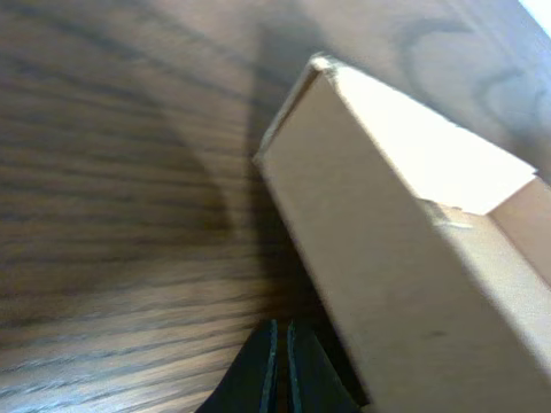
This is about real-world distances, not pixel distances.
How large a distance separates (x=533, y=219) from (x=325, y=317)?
15.3 cm

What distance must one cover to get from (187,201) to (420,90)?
0.534 ft

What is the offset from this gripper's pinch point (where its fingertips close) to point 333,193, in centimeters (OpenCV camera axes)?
(1.5, -3.8, 0.6)

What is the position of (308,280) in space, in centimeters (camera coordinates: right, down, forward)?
(1.4, 3.1, 15.7)

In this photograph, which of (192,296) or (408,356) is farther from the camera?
(192,296)

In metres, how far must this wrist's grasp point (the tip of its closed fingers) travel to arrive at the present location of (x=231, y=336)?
0.042

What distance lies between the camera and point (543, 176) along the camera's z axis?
383 millimetres

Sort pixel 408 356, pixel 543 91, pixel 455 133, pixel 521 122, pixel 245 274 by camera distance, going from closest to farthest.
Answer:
pixel 408 356 → pixel 245 274 → pixel 455 133 → pixel 521 122 → pixel 543 91

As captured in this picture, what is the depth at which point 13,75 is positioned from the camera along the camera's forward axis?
90 mm

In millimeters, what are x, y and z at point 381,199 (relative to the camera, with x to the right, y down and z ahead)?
(26, -2, 90)

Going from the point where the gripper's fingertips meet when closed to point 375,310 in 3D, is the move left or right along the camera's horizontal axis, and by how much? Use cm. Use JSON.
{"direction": "right", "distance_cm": 2.4}

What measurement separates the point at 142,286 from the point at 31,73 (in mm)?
63

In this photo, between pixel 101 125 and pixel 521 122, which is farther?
pixel 521 122

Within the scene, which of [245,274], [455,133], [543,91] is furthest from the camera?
[543,91]

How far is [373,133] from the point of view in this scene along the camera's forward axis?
96mm

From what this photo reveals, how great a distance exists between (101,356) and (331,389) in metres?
0.073

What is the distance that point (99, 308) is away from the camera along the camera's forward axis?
0.104m

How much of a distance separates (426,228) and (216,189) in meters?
0.071

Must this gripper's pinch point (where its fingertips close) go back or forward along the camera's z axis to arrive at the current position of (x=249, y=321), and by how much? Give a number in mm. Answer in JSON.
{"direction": "forward", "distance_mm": 42}

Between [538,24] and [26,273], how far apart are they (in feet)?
1.546

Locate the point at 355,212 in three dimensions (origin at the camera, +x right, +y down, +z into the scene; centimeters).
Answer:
(2.0, 0.2, 9.5)

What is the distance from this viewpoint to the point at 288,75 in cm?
14.8

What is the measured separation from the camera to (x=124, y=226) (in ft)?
0.353

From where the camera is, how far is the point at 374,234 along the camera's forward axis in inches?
3.56

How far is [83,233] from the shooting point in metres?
0.101

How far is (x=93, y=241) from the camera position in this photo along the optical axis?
102 mm

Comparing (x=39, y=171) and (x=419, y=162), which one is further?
(x=419, y=162)
